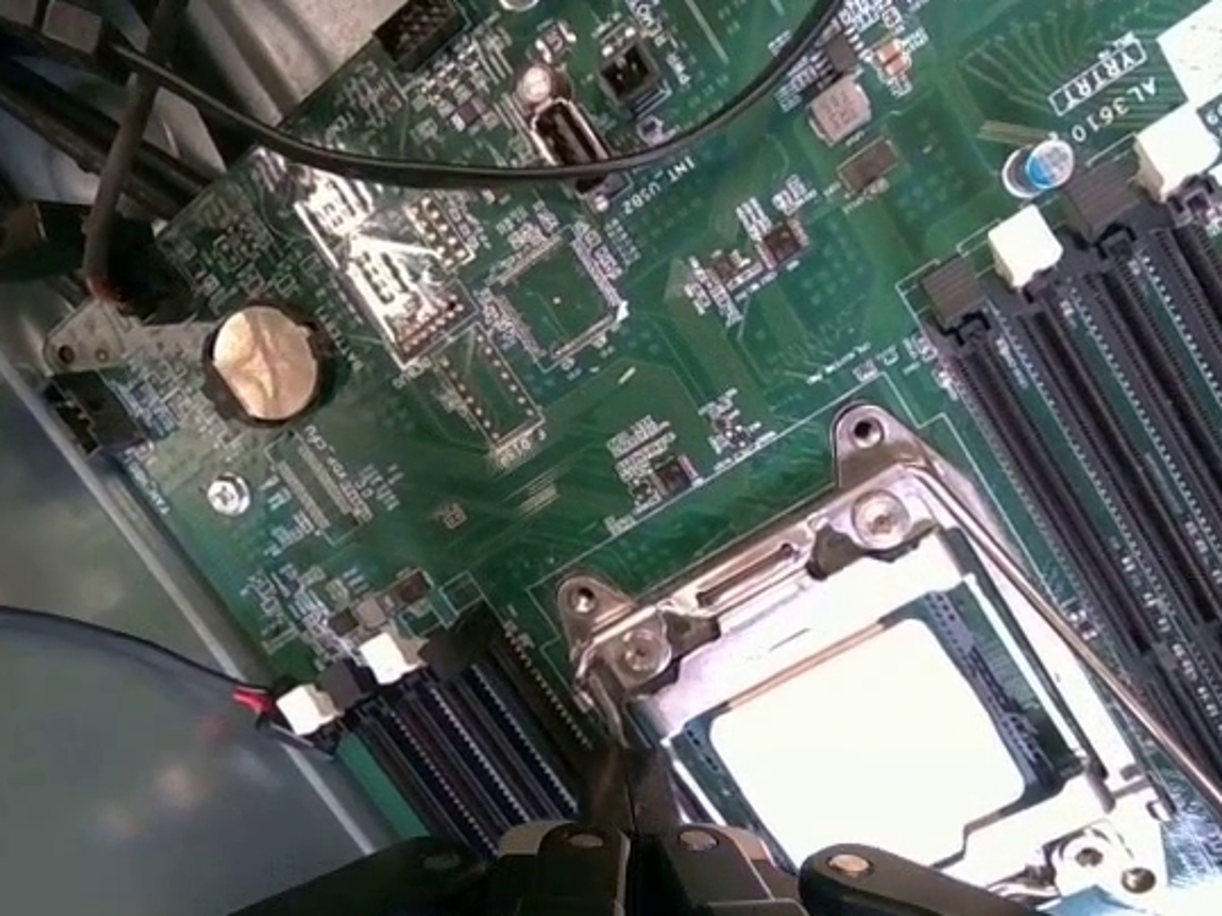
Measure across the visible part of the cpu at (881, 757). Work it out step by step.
True span: about 4.3 cm
Edges: (765, 824), (979, 701)
Apparent span = sqrt((979 - 765)^2 + (824 - 701)^2) = 247 px
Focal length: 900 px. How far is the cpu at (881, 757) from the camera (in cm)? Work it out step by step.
Depth = focal length * true span / apparent span = 900 * 4.3 / 247 = 15.7 cm
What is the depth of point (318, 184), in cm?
15.2
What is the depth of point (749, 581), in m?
0.150
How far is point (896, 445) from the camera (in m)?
0.145
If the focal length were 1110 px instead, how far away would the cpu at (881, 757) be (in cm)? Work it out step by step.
Depth = focal length * true span / apparent span = 1110 * 4.3 / 247 = 19.3 cm
